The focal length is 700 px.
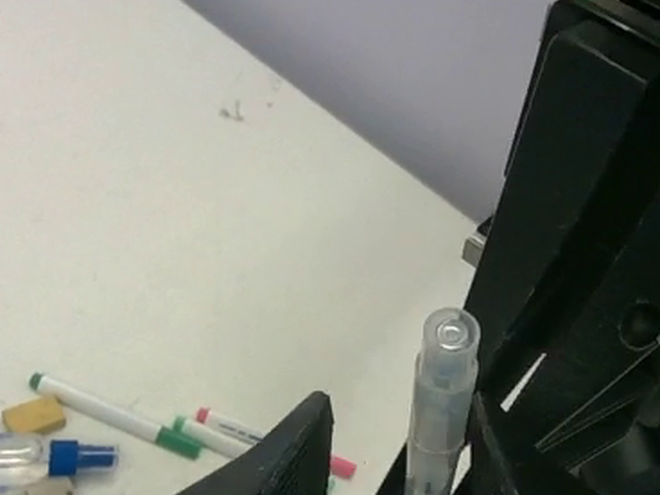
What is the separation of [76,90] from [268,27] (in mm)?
251

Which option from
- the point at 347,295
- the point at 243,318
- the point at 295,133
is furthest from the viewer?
the point at 295,133

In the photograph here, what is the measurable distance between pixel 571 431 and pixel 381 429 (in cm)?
40.6

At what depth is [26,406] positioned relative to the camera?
48.1 cm

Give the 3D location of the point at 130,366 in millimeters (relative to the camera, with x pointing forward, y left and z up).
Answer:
(533, 146, -89)

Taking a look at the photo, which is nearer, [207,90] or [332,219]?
[332,219]

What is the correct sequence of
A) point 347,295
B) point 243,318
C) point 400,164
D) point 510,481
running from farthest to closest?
point 400,164
point 347,295
point 243,318
point 510,481

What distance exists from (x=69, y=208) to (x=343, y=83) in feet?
1.17

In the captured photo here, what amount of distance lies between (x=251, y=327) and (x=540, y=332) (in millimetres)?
453

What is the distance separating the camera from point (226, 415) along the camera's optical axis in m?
0.53

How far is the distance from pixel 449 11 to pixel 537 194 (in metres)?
0.63

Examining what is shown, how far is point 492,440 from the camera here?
106 millimetres

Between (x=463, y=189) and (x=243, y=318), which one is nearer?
(x=243, y=318)

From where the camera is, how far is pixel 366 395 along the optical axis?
1.874 ft

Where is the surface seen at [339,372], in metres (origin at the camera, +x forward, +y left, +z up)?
(0.580, -0.008, -0.104)

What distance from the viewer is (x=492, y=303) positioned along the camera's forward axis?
146 millimetres

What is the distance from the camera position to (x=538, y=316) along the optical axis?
0.15 m

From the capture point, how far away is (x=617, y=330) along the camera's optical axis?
0.438ft

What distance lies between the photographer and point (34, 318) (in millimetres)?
539

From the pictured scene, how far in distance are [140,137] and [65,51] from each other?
0.411 feet

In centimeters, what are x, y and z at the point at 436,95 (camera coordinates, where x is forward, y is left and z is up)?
(77.1, -11.7, 16.4)

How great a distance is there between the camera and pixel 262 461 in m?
0.10

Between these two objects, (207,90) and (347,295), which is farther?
(207,90)
